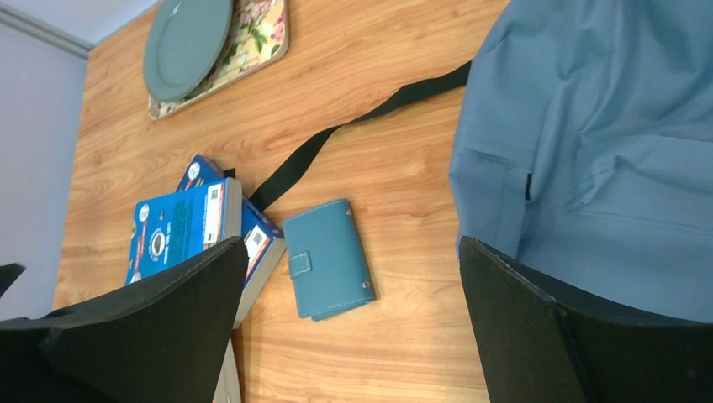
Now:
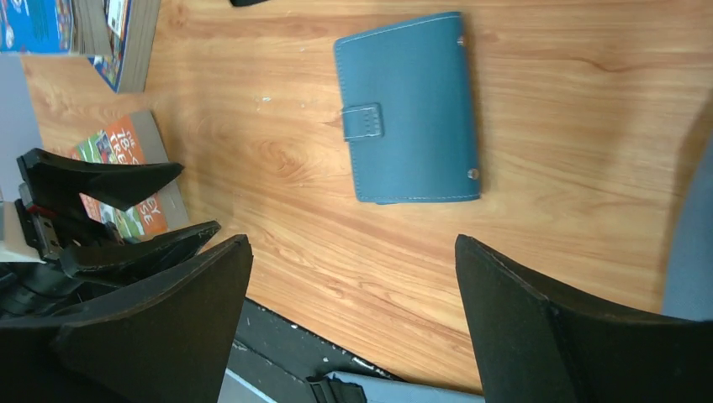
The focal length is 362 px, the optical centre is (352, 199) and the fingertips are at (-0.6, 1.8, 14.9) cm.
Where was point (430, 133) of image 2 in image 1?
[337, 263]
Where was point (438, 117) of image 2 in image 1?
[341, 253]
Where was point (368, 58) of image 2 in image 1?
[302, 227]
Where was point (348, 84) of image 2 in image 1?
[291, 243]
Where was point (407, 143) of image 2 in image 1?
[326, 272]
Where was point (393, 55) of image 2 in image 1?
[314, 223]
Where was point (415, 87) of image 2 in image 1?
[327, 239]
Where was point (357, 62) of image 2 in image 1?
[296, 230]
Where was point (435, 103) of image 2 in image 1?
[338, 245]
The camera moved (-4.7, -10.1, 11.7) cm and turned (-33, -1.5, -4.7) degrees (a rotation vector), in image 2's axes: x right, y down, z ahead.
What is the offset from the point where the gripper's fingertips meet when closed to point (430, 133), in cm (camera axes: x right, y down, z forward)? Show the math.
Match in image 1: (337, 263)
Lens distortion: small
With the camera's turn undone = (337, 263) rotated by (33, 1.5, 4.7) degrees = (350, 45)
Shift in y = 45 - 133 = -88 px
Pixels from centre = 45 - 199 = -154 px
Depth = (focal length * move down - pixels from centre * move ahead) / shift = (362 * (-10.1) - (-154) * 11.7) / (-88) = (-3656.2 - (-1801.8)) / (-88) = -1854.4 / (-88) = 21.1 cm
Right of the camera = (x - centre x) * depth / focal length = (430 - 352) * 21.1 / 362 = 4.5 cm
Down from the camera = (y - centre y) * depth / focal length = (133 - 199) * 21.1 / 362 = -3.8 cm
From the fingertips = (right, down, depth) - fingertips = (4.5, -3.8, 21.1) - (-0.6, 1.8, 14.9) = (5.1, -5.6, 6.2) cm
Between the fingers? no
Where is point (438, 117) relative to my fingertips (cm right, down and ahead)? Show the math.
Match in image 1: (341, 253)
Lens distortion: small
With the camera's turn undone = (341, 253) rotated by (33, 1.5, 4.7) degrees = (355, 33)
Shift in y = 33 - 117 = -84 px
Pixels from centre = 33 - 199 = -166 px
Depth = (focal length * move down - pixels from centre * move ahead) / shift = (362 * (-10.1) - (-166) * 11.7) / (-84) = (-3656.2 - (-1942.2)) / (-84) = -1714 / (-84) = 20.4 cm
Right of the camera = (x - centre x) * depth / focal length = (438 - 352) * 20.4 / 362 = 4.8 cm
Down from the camera = (y - centre y) * depth / focal length = (117 - 199) * 20.4 / 362 = -4.6 cm
From the fingertips = (right, down, depth) - fingertips = (4.8, -4.6, 20.4) - (-0.6, 1.8, 14.9) = (5.4, -6.4, 5.5) cm
Between the fingers? no
